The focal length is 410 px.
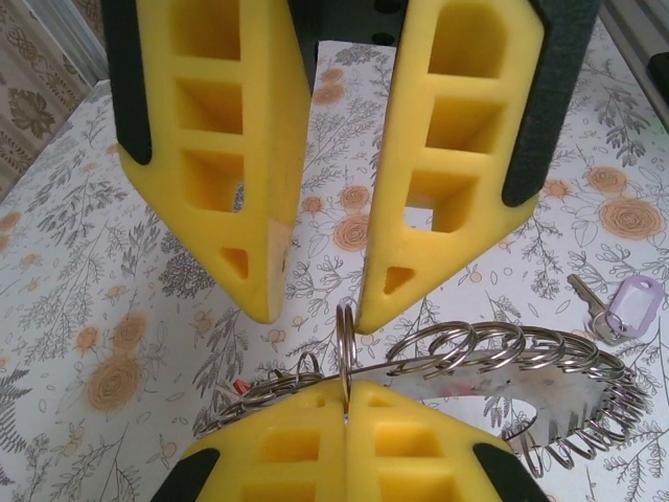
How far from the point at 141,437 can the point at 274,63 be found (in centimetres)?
28.9

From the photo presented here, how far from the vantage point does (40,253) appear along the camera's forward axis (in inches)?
16.44

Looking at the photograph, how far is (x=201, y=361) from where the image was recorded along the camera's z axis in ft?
0.983

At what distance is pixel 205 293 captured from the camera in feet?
1.106

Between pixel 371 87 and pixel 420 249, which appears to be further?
pixel 371 87

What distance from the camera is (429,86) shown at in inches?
2.38

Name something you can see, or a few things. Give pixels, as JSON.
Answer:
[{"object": "keyring", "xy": [490, 362]}]

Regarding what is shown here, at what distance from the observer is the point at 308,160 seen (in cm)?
41.1

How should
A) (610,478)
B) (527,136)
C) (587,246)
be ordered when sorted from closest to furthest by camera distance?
(527,136), (610,478), (587,246)

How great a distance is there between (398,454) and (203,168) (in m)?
0.063

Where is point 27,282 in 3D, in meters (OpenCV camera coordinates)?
(-0.304, 0.031, 0.395)

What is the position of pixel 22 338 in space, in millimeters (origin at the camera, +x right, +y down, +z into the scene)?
(-276, 76, 352)

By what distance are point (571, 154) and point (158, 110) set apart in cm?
36.2

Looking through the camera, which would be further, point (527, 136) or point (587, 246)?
point (587, 246)

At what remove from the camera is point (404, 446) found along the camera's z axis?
0.241 ft

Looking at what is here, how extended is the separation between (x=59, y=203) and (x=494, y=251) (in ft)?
1.544

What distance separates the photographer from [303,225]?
36.0 cm

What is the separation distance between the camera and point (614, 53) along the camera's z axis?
40.8cm
